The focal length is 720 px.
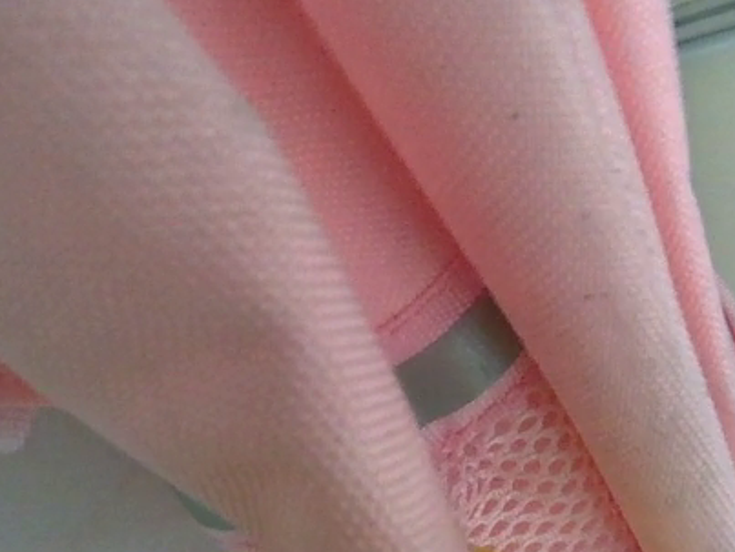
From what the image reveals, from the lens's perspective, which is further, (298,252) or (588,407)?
(588,407)

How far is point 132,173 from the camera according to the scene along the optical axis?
54 millimetres

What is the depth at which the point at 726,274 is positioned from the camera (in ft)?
2.09

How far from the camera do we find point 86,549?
0.512ft

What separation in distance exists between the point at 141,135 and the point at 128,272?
0.035ft

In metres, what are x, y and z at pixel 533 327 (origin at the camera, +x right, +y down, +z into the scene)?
(0.020, 0.006, 0.084)

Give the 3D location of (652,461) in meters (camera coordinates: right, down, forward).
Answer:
(0.036, 0.023, 0.087)

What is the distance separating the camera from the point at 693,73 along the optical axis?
66.9 centimetres

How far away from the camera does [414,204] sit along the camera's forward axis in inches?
3.40

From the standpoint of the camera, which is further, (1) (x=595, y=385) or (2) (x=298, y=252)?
(1) (x=595, y=385)

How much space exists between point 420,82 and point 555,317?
3.1 centimetres

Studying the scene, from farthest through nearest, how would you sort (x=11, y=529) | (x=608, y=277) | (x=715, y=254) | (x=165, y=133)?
(x=715, y=254) > (x=11, y=529) > (x=608, y=277) > (x=165, y=133)

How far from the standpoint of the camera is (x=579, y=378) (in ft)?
0.28

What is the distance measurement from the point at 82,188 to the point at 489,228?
43mm

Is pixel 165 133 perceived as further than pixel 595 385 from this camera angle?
No

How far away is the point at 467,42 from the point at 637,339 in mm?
39

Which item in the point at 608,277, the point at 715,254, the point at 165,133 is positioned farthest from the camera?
the point at 715,254

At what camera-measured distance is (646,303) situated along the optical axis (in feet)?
0.27

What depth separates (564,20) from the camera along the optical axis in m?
0.07

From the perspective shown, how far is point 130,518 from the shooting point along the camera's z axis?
0.542 feet

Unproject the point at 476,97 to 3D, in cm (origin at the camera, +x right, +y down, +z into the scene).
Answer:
(1.1, -1.8, 7.4)

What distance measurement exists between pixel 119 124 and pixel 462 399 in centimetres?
5.6
